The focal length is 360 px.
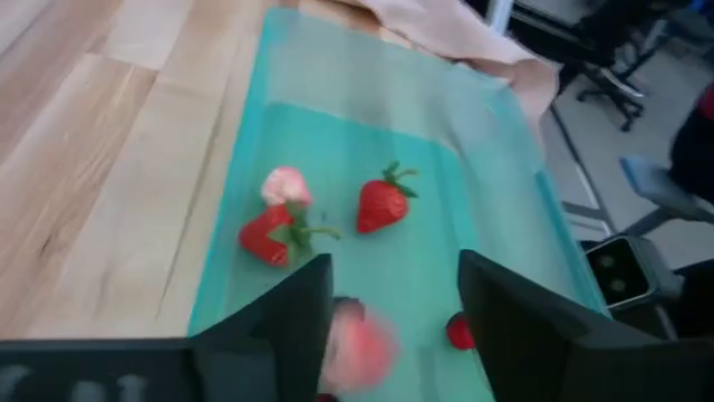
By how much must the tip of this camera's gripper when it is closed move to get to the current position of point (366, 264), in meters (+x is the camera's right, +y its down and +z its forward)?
(-0.007, 0.015, 0.095)

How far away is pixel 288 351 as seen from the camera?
64 millimetres

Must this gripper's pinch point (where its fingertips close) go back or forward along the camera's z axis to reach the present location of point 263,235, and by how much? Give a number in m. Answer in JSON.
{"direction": "forward", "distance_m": 0.073}

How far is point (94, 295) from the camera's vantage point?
15.0 centimetres

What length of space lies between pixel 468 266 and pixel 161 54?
245 millimetres

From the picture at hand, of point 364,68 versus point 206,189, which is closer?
point 206,189

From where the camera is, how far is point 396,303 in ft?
0.647

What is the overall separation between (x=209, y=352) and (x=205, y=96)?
0.227 meters

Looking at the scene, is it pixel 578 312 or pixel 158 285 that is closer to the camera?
pixel 578 312

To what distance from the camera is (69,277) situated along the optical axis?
0.151 meters

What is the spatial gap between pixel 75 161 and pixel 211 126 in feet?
0.232

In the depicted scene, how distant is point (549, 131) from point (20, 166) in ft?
7.904

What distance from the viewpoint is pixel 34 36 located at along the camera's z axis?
212 mm

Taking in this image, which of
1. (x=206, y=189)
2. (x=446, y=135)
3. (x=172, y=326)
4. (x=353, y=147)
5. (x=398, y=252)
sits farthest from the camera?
(x=446, y=135)

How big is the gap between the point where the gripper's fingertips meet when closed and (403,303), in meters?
0.097

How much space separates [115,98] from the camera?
207 mm

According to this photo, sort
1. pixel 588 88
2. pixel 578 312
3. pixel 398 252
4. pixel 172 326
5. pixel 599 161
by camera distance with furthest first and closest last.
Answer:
pixel 588 88
pixel 599 161
pixel 398 252
pixel 172 326
pixel 578 312

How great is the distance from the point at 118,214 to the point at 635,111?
3.386 m

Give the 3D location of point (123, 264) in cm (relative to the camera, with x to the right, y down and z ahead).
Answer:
(-10.6, 2.7, 16.0)

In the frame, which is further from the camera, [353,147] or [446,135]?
[446,135]

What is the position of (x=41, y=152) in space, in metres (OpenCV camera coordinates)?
(-0.157, -0.026, 0.175)

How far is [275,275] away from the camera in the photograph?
0.182m

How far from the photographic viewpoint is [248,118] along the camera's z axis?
9.22 inches

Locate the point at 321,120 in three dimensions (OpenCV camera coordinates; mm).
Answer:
(-28, -61, 262)

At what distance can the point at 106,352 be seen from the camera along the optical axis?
35 mm

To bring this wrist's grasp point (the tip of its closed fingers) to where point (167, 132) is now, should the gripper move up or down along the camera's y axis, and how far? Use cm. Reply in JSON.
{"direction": "up", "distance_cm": 6.1}

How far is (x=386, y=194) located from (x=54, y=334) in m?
0.164
